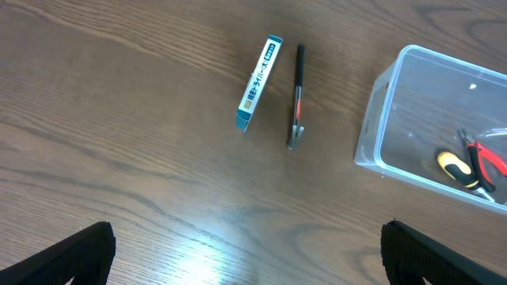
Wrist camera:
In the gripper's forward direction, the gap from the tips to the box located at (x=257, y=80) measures 11.7 inches.
